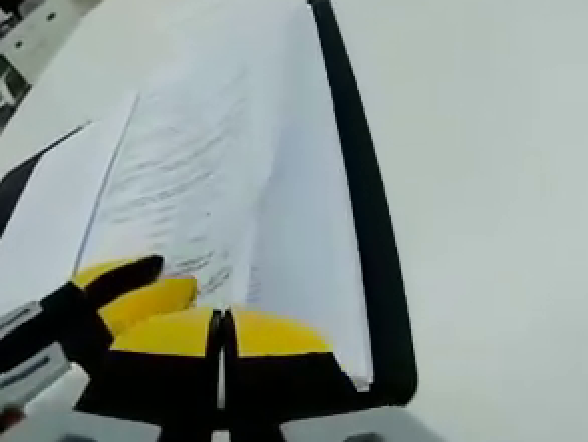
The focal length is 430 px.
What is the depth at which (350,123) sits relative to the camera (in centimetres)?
22.5

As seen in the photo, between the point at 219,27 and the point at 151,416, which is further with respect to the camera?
the point at 219,27

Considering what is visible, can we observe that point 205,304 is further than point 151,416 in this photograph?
Yes

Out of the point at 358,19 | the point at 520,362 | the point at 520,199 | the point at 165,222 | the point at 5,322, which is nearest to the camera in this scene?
the point at 520,362

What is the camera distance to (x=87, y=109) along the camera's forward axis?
1.530 feet

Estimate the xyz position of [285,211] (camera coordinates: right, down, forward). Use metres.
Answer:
(-0.004, -0.004, 0.201)

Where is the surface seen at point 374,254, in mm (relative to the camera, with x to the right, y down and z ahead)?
(34, 14, 176)

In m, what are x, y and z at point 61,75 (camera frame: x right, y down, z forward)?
(-0.438, -0.265, 0.678)

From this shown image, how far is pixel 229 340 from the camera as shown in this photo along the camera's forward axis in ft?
0.33

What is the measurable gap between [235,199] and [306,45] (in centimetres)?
13.4

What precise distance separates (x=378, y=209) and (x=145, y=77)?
345 mm

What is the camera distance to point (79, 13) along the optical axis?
2.16 m

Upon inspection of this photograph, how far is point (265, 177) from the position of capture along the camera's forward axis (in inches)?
8.71

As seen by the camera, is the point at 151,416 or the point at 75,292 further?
the point at 75,292

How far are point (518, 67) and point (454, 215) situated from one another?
90 millimetres

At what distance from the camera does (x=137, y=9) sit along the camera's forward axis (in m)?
0.67

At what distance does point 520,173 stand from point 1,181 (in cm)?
59.6

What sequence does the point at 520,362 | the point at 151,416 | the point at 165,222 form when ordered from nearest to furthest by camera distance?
the point at 151,416
the point at 520,362
the point at 165,222

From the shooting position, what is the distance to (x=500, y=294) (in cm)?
14.1

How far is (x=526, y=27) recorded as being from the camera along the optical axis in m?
0.20

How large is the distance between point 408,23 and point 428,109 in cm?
8.5

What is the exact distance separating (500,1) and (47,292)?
14.15 inches

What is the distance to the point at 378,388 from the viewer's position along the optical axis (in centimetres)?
14.3
